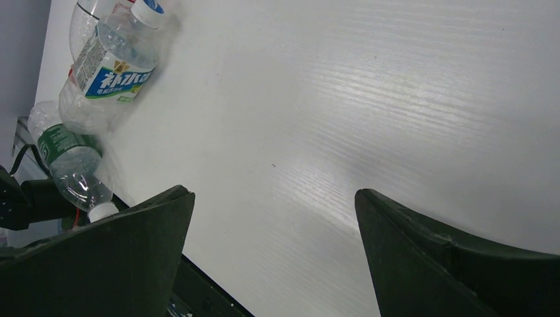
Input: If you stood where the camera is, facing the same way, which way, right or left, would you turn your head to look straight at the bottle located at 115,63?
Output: Left.
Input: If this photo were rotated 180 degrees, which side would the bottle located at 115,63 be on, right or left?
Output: Right.
